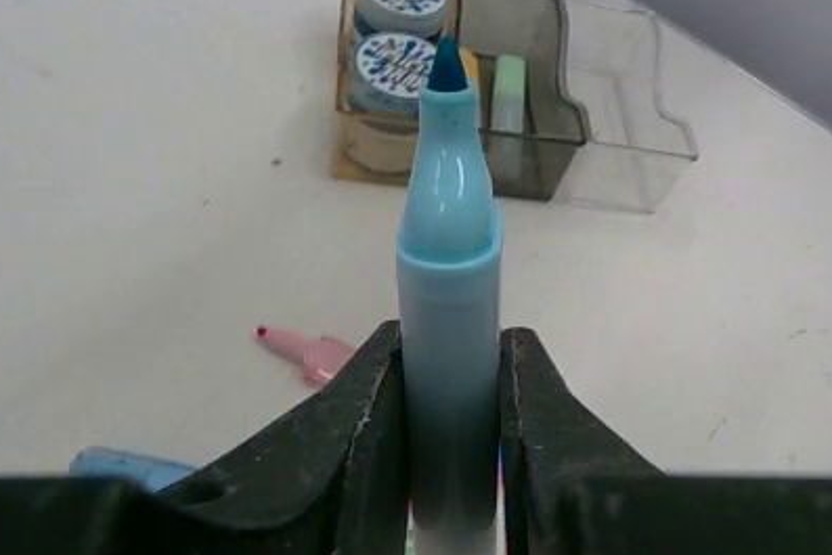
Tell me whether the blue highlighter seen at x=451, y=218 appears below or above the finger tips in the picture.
Above.

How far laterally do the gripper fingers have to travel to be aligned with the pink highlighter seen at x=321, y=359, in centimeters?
8.8 centimeters left.

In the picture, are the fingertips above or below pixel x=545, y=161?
Below.

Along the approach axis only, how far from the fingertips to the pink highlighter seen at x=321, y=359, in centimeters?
15.9 centimeters.

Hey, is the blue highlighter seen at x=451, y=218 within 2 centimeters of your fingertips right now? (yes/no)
No.

